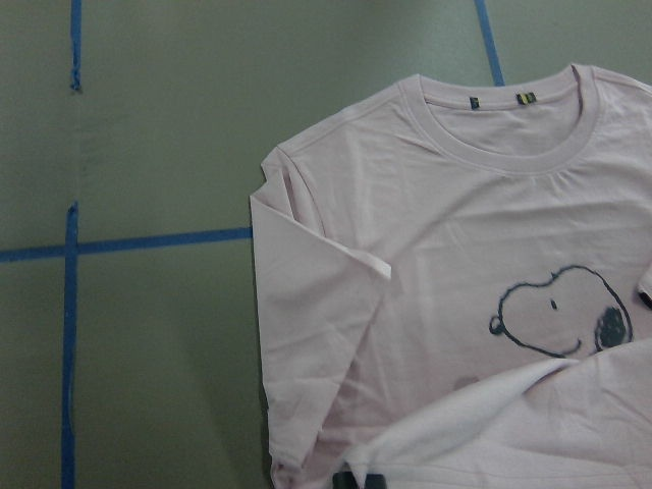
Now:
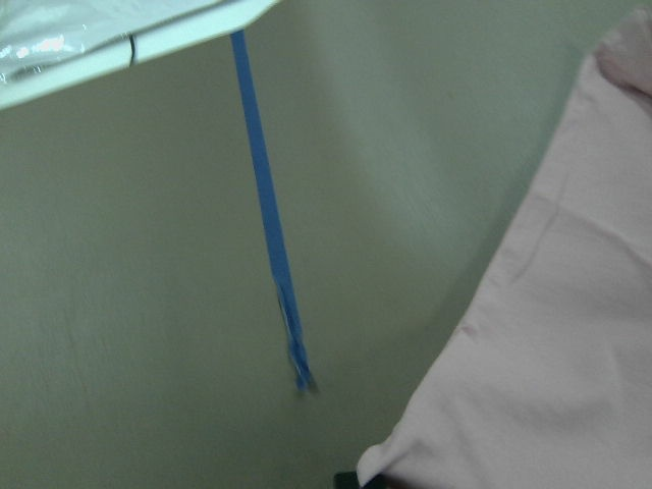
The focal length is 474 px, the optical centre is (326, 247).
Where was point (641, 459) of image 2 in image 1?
[265, 256]
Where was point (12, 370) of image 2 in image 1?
out of view
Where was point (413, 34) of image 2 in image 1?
out of view
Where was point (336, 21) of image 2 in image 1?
out of view
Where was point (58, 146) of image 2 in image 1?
out of view
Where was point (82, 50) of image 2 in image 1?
out of view
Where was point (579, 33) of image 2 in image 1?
[329, 18]
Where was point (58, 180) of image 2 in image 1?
out of view
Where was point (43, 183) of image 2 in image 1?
out of view
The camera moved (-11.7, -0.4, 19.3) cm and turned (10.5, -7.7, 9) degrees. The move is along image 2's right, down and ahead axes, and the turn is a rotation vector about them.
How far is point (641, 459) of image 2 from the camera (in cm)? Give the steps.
Match in image 1: (265, 256)
Lens distortion: small
Corrected for the turn = (265, 256) rotated by (-10.5, 7.7, -9) degrees = (337, 348)
Disparity in x = 337 - 641 = -304 px
Pixels from centre = 337 - 326 = 11 px
Depth = (focal length * move right - pixels from centre * move ahead) / disparity = (474 * (-11.7) - 11 * 19.3) / (-304) = (-5545.8 - 212.3) / (-304) = -5758.1 / (-304) = 18.9 cm
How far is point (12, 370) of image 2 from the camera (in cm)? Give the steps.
Match in image 1: out of view, so can't triangulate
Depth ~ 24.5 cm
